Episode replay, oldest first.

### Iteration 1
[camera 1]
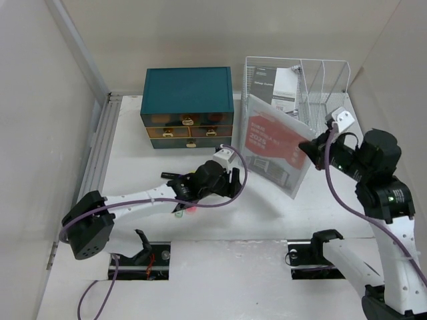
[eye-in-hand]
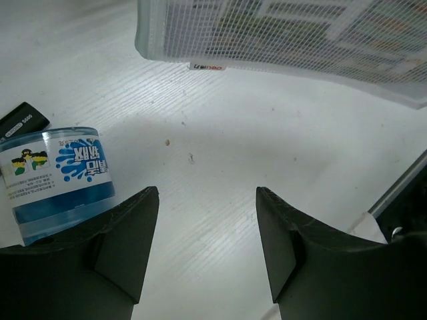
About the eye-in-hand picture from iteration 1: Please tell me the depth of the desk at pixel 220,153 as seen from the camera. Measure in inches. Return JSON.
{"answer_in": 10}

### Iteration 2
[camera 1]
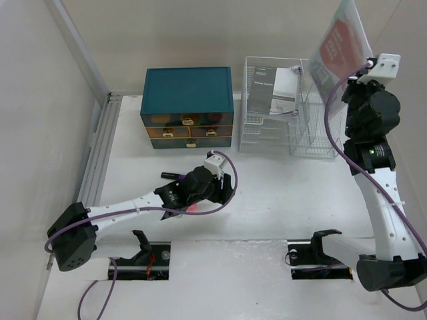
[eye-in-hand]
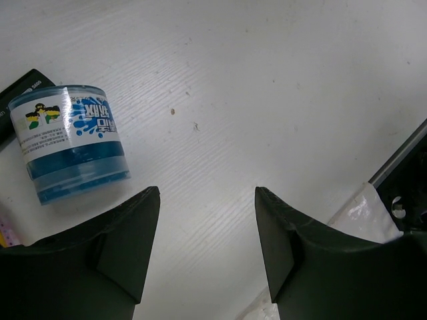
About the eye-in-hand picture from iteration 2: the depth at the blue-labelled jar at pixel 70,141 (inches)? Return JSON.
{"answer_in": 6}
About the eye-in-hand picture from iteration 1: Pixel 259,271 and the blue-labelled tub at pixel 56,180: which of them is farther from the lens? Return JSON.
{"answer": "pixel 259,271"}
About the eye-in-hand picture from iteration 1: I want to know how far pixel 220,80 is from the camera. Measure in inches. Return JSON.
{"answer_in": 11}
